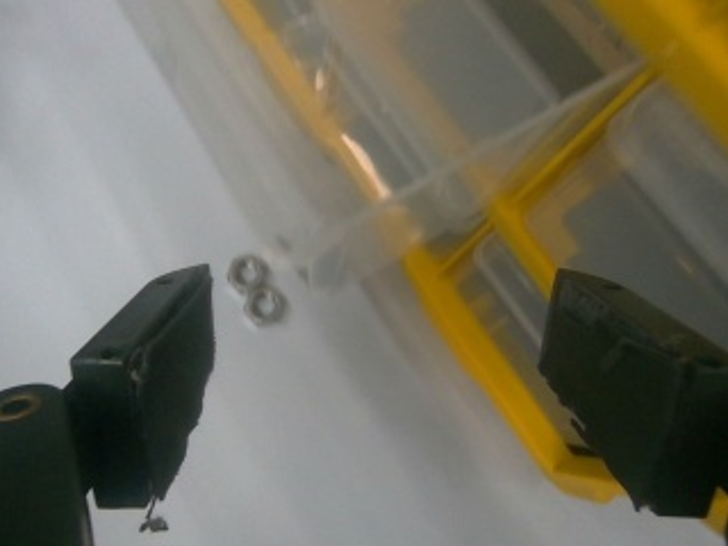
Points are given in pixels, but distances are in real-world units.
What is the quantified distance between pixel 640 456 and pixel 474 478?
0.755 ft

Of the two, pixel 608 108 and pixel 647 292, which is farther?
pixel 647 292

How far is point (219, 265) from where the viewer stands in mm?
299

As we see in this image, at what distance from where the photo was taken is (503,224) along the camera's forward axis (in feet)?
0.666

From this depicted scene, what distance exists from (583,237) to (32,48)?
14.30 inches

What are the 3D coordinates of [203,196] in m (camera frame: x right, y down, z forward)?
(-0.103, -0.049, 0.309)

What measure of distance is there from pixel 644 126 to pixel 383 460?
0.219m

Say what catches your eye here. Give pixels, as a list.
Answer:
- clear drawer (394, 149)

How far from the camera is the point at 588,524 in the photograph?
288 millimetres

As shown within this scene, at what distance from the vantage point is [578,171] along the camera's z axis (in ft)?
0.545

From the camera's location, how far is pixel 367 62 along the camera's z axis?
0.223 metres

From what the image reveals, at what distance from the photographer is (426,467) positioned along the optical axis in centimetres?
28.4

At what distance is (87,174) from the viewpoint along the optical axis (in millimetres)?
302

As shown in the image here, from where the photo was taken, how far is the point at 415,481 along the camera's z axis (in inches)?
11.06

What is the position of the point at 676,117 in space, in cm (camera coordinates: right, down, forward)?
(7.4, -3.7, 12.2)

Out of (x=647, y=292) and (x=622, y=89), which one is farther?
(x=647, y=292)

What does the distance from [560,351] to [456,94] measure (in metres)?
0.133

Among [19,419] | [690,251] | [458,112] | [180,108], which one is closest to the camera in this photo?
[19,419]
